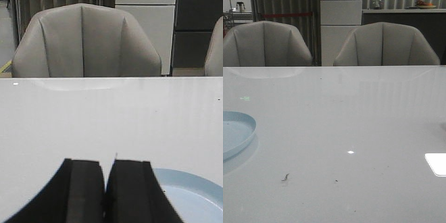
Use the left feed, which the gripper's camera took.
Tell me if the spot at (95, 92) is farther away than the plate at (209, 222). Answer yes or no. yes
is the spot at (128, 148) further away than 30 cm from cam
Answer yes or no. yes
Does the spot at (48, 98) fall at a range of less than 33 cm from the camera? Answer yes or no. no
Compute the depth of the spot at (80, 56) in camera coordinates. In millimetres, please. Around 1175 mm.
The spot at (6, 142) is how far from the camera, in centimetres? Looks like 54.6 cm.
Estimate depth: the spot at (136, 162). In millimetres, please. The spot at (136, 162) sits about 116 mm away.
